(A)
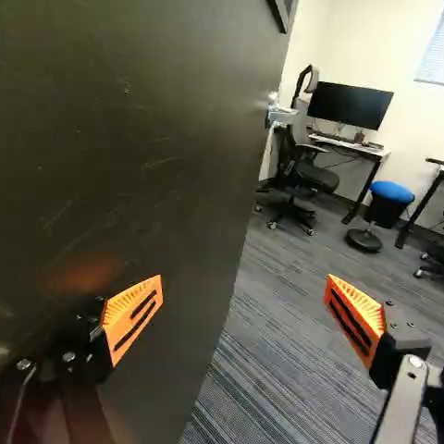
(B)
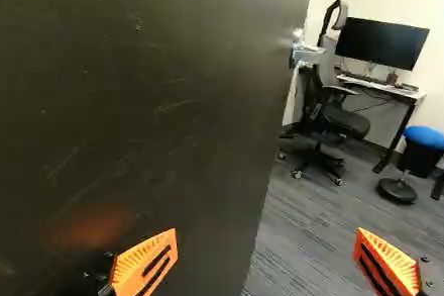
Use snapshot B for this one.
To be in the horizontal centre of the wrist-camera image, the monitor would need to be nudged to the left.
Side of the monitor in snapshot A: right.
